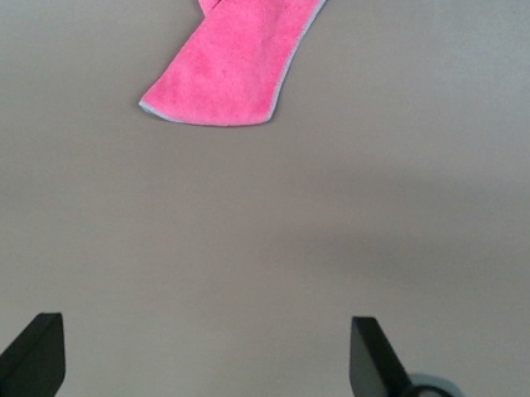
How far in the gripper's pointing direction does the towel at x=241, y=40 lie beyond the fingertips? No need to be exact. 39 cm along the approach axis.
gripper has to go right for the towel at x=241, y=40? yes
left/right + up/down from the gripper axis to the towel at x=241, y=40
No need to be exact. You'd move 1 cm to the right and 13 cm up.
